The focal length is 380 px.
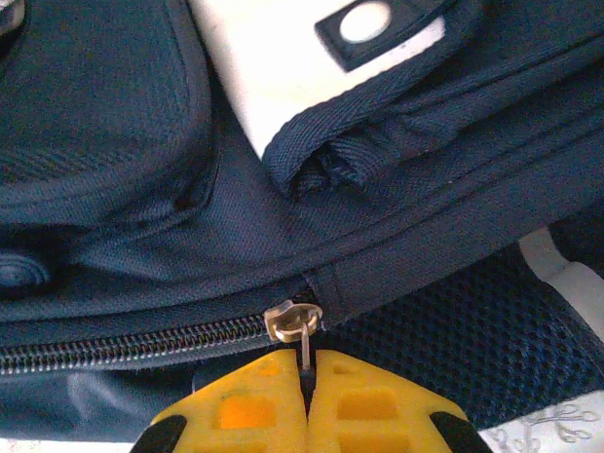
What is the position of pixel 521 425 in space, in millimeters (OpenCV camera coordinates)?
(100, 90, 170)

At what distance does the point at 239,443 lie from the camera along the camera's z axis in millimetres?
58

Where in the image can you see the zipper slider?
(292,320)

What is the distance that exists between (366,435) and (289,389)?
0.02 m

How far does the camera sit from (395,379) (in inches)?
2.93

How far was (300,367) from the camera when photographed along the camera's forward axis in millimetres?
82

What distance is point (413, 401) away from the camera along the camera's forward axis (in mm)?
66

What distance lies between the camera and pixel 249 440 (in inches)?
2.29

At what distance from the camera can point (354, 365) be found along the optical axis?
8.1 centimetres

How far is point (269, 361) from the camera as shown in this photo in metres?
0.08

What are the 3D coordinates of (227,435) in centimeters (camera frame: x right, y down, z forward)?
(-1.2, 3.2, 5.8)

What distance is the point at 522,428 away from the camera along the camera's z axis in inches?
6.69
